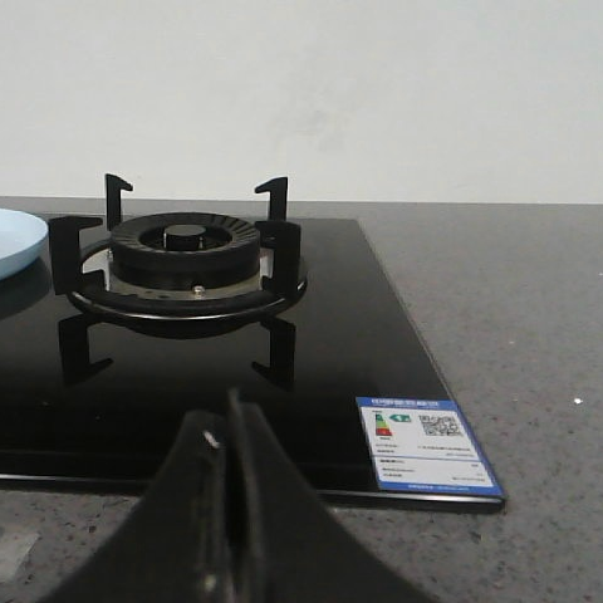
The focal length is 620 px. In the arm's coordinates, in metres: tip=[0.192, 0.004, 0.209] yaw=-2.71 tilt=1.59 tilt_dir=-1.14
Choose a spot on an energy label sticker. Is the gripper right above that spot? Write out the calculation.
Energy label sticker: pixel (429, 445)
Spot straight below the gripper: below the picture
Gap right in the picture ≈ 0.084 m
Gap up in the picture ≈ 0.128 m
Picture right, in the arm's axes = (cos(yaw), sin(yaw)) = (cos(-2.71), sin(-2.71)) = (-0.908, -0.418)
Picture up, in the arm's axes = (-sin(yaw), cos(yaw)) = (0.418, -0.908)
Move = gap right * picture right + gap up * picture up = 0.084 * (-0.908, -0.418) + 0.128 * (0.418, -0.908) = (-0.023, -0.151) m
Target = tip + move = (0.192, 0.004) + (-0.023, -0.151) = (0.169, -0.147) m
Distance to move = sqrt((-0.023)^2 + (-0.151)^2) = 0.153 m
Lined up (within 0.02 m)? 0.153 >= 0.02, so no
